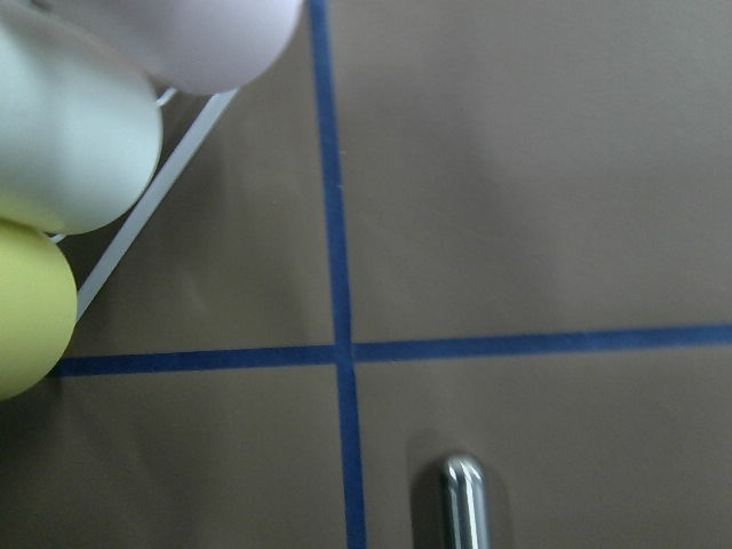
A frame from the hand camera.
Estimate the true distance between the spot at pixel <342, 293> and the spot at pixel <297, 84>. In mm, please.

Straight line: 110 millimetres.

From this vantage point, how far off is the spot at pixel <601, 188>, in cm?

25.5 centimetres or so.

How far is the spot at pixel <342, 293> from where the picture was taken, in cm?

26.8 centimetres or so.

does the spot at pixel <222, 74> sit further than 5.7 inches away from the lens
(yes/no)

yes

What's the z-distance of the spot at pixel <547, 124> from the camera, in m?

Maybe 0.258 metres.

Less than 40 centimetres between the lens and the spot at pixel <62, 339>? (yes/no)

yes

